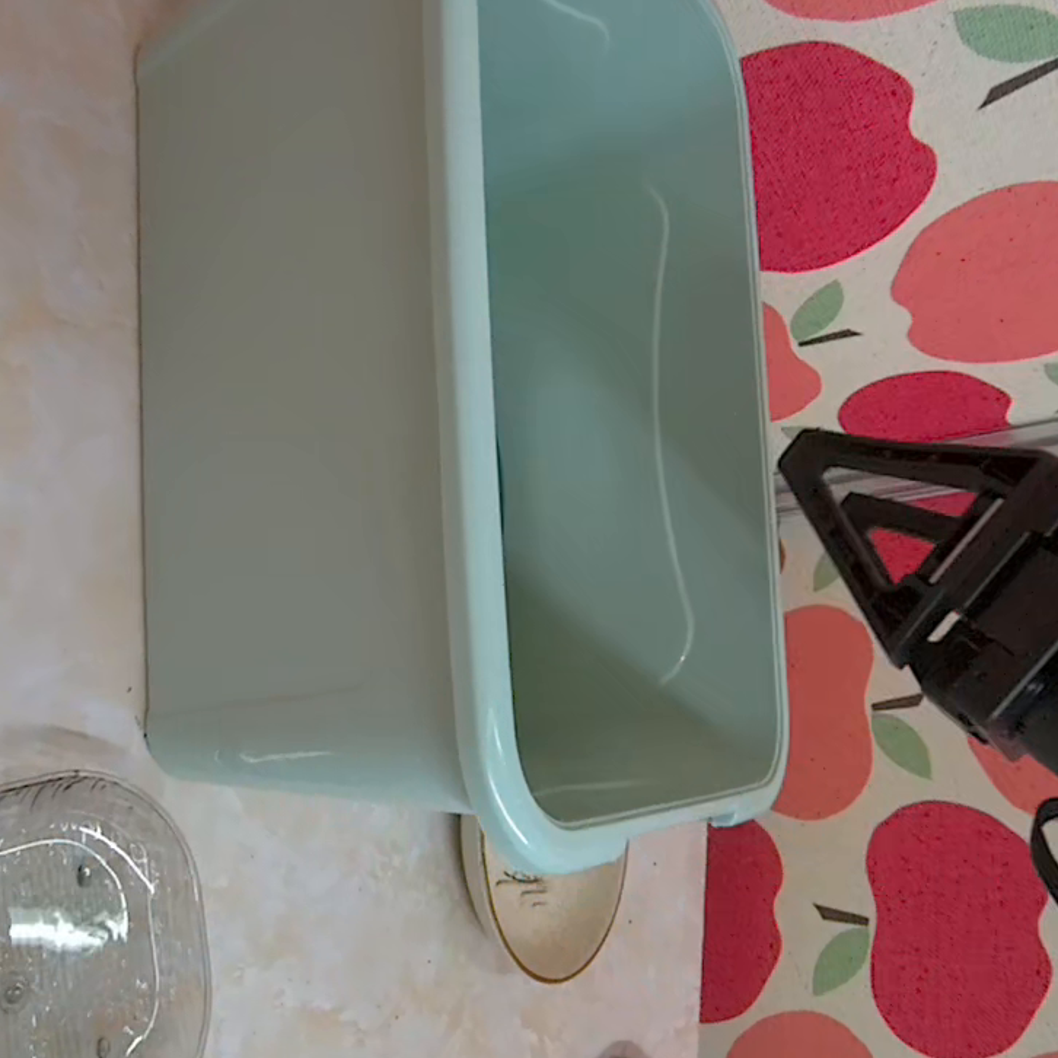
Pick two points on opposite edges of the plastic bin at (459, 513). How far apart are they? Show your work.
Actual span ≈ 28.9 cm
Edges: (142, 330), (759, 324)
Span in the image = √((759 - 142)² + (330 - 324)²) = 617 px
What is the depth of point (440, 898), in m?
0.554
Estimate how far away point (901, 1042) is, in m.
0.781
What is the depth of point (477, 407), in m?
0.274
